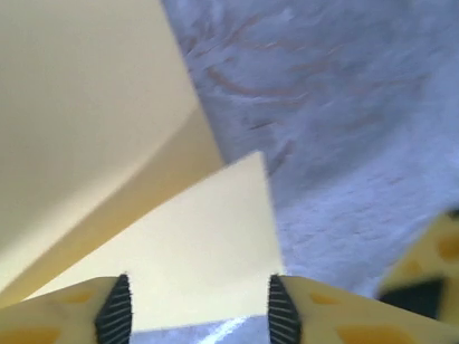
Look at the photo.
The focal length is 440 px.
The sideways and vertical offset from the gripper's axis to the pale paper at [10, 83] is 4.8 cm to the left and 3.5 cm up.
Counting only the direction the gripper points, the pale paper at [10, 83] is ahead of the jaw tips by 3.7 cm.
